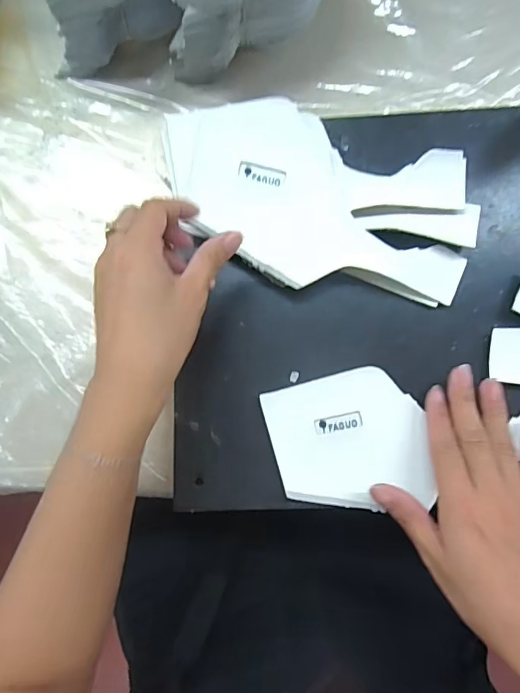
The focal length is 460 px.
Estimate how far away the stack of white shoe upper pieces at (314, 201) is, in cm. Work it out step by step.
Edge pixels: (165, 122), (473, 213)
Physical span ≈ 23.4 cm
Apparent span = √((473 − 165)² + (213 − 122)²) = 321 px
Distance from the camera = focal length × physical span / apparent span = 460 × 23.4 / 321 = 33.5 cm
